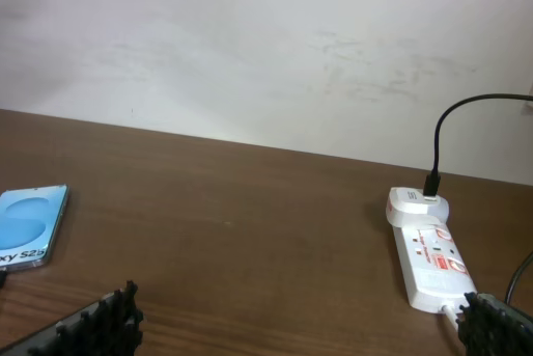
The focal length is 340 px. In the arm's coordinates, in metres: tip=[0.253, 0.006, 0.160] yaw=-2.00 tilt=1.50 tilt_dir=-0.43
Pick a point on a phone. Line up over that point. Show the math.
Phone: pixel (12, 242)
Where the gripper would land: below the image
Error right in the image: about -0.277 m
Error up in the image: about 0.197 m
Image right, in the arm's axes = (cos(yaw), sin(yaw)) = (cos(-2.00), sin(-2.00)) = (-0.416, -0.909)
Image up, in the arm's axes = (-sin(yaw), cos(yaw)) = (0.909, -0.416)
Move = error right * image right + error up * image up = -0.277 * (-0.416, -0.909) + 0.197 * (0.909, -0.416) = (0.294, 0.170) m
Goal = tip + move = (0.253, 0.006) + (0.294, 0.170) = (0.547, 0.176) m
Length of the move = sqrt(0.294^2 + 0.170^2) = 0.340 m
Lined up to begin with (within 0.02 m)? 0.340 >= 0.02, so no
